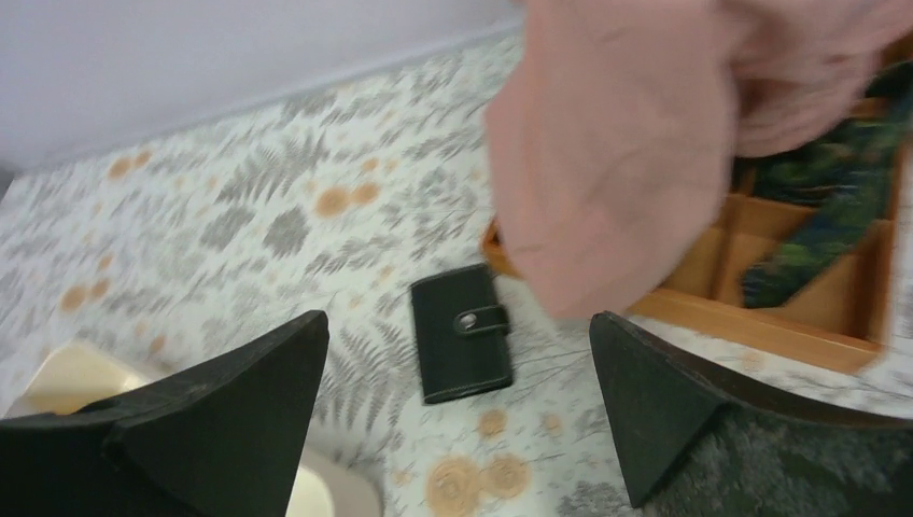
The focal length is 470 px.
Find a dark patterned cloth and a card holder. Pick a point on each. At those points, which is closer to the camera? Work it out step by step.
Dark patterned cloth: at (831, 175), depth ≈ 28.9 cm
Card holder: at (458, 311), depth ≈ 38.1 cm
Comparison: 28.9 < 38.1
Closer to the camera: dark patterned cloth
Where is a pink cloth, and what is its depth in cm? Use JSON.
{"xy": [657, 86], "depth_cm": 21.7}
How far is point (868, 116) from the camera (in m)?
0.305
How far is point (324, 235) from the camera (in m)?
0.486
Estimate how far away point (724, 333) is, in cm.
32.2
